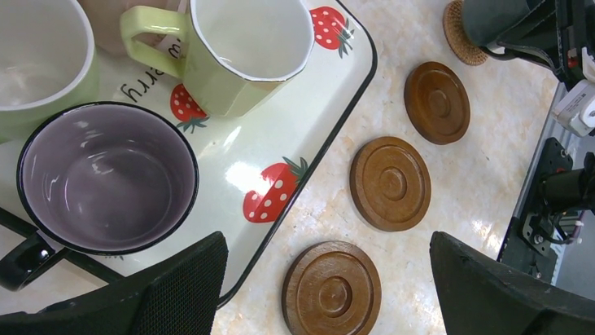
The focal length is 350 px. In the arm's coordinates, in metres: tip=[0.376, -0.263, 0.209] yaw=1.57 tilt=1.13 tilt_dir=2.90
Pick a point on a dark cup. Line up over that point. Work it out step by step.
Dark cup: at (107, 163)
Spot straight below the gripper: (232, 254)
Gap right in the image ~ -0.103 m
Gap up in the image ~ 0.066 m
Image right, in the arm's axes = (cos(yaw), sin(yaw)) = (cos(1.57), sin(1.57)) = (0.001, 1.000)
Image up, in the arm's axes = (-sin(yaw), cos(yaw)) = (-1.000, 0.001)
Move = gap right * image right + gap up * image up = -0.103 * (0.001, 1.000) + 0.066 * (-1.000, 0.001) = (-0.066, -0.103) m
Goal = tip + move = (0.376, -0.263) + (-0.066, -0.103) = (0.310, -0.366) m
Distance to move = sqrt((-0.066)**2 + (-0.103)**2) = 0.122 m
Lined up before moving (within 0.02 m)? 0.122 >= 0.02, so no
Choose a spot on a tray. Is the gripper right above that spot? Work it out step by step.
Tray: at (251, 147)
Spot straight below the gripper: (232, 254)
Gap right in the image ~ 0.011 m
Gap up in the image ~ 0.101 m
Image right, in the arm's axes = (cos(yaw), sin(yaw)) = (cos(1.57), sin(1.57)) = (0.001, 1.000)
Image up, in the arm's axes = (-sin(yaw), cos(yaw)) = (-1.000, 0.001)
Move = gap right * image right + gap up * image up = 0.011 * (0.001, 1.000) + 0.101 * (-1.000, 0.001) = (-0.101, 0.011) m
Goal = tip + move = (0.376, -0.263) + (-0.101, 0.011) = (0.275, -0.252) m
Distance to move = sqrt((-0.101)**2 + 0.011**2) = 0.102 m
Lined up (within 0.02 m)? 0.102 >= 0.02, so no
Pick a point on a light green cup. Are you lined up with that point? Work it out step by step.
Light green cup: at (247, 38)
Spot straight below the gripper: (232, 254)
Gap right in the image ~ -0.013 m, after correcting for the viewing angle (in raw pixels, the point is right of the landing spot)
Gap up in the image ~ 0.172 m
Image right, in the arm's axes = (cos(yaw), sin(yaw)) = (cos(1.57), sin(1.57)) = (0.001, 1.000)
Image up, in the arm's axes = (-sin(yaw), cos(yaw)) = (-1.000, 0.001)
Move = gap right * image right + gap up * image up = -0.013 * (0.001, 1.000) + 0.172 * (-1.000, 0.001) = (-0.172, -0.013) m
Goal = tip + move = (0.376, -0.263) + (-0.172, -0.013) = (0.204, -0.276) m
Distance to move = sqrt((-0.172)**2 + (-0.013)**2) = 0.172 m
Lined up (within 0.02 m)? 0.172 >= 0.02, so no
